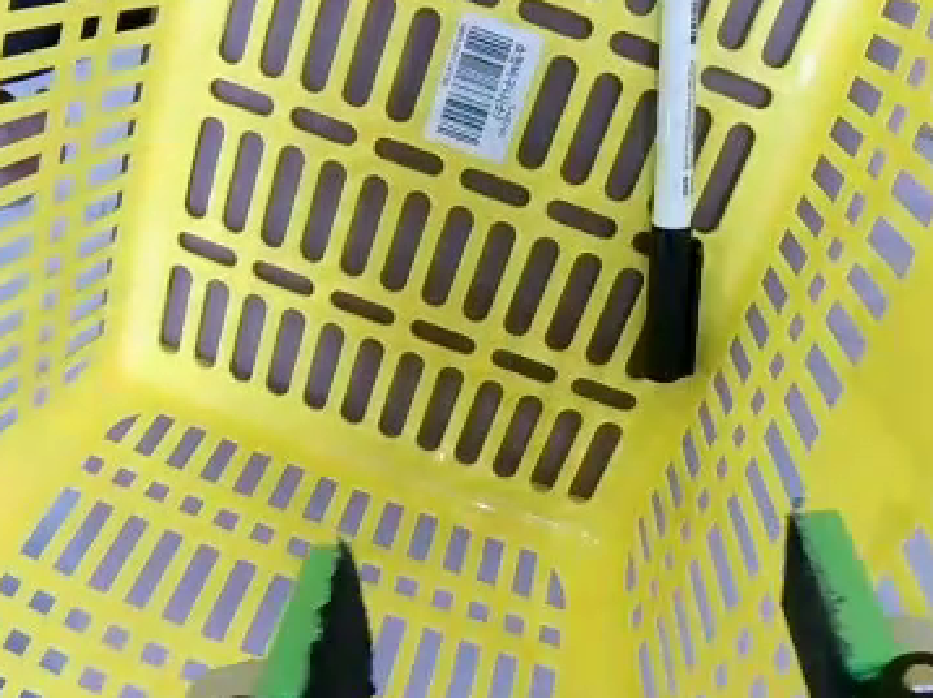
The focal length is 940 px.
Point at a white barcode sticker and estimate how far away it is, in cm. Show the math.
Position in the image: (480, 84)
Endpoints: (463, 149), (504, 25)
Size in pixels = sqrt((504 - 463)^2 + (149 - 25)^2) = 131 px
Real size ≈ 3.8 cm
Depth = focal length * real size / size in pixels = 940 * 3.8 / 131 = 27.3 cm
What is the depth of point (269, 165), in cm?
28.5
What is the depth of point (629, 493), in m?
0.313
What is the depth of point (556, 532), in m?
0.322
